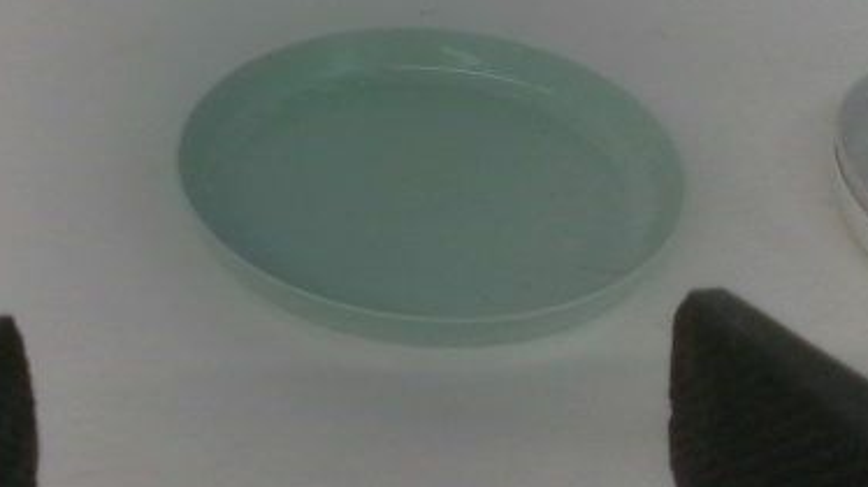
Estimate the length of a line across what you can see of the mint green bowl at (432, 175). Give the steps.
Real span ≈ 18.5 cm
Opposite edges: (185, 124), (664, 238)
Span in pixels = √((664 - 185)² + (238 - 124)²) = 492 px
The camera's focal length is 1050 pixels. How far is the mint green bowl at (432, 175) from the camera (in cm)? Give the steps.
Depth = focal length · real span / span in pixels = 1050 · 18.5 / 492 = 39.5 cm
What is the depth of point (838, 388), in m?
0.092
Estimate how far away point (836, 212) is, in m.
0.395
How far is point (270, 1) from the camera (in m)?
0.546
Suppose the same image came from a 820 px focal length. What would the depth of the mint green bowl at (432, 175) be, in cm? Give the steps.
Depth = focal length · real span / span in pixels = 820 · 18.5 / 492 = 30.8 cm
